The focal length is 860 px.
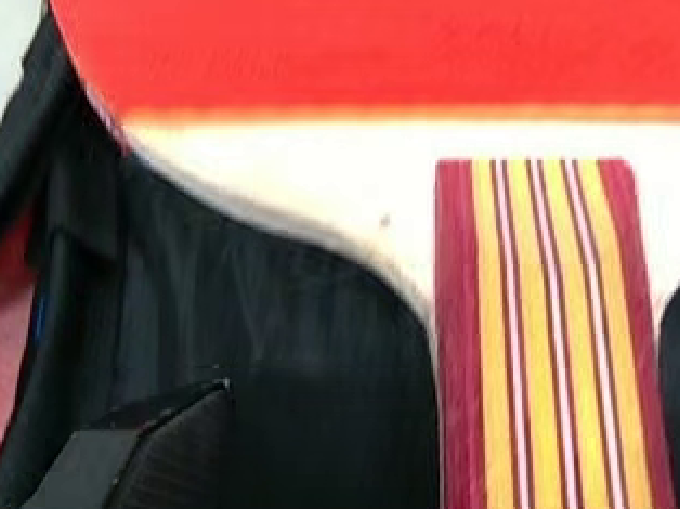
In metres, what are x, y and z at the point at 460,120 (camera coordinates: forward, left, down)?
(0.114, -0.016, -0.018)

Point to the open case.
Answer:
(232, 464)

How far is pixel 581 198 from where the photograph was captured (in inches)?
4.08

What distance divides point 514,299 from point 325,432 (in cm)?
3.2

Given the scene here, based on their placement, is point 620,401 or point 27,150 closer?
point 620,401

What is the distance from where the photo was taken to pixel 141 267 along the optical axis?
12.5 cm

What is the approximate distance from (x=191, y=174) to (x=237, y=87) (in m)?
0.01

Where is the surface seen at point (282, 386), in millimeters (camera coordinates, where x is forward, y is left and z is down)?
(113, 7, 18)

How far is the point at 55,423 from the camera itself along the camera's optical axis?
11.2cm

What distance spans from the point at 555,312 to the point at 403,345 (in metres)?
0.03

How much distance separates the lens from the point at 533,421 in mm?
87

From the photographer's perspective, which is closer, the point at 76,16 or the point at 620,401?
the point at 620,401

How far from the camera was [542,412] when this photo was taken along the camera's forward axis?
0.288 ft

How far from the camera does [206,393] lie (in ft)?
0.30

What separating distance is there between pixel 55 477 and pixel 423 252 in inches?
1.94

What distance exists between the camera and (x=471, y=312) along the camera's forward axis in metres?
0.09

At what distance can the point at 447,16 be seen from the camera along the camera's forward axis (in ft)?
0.40
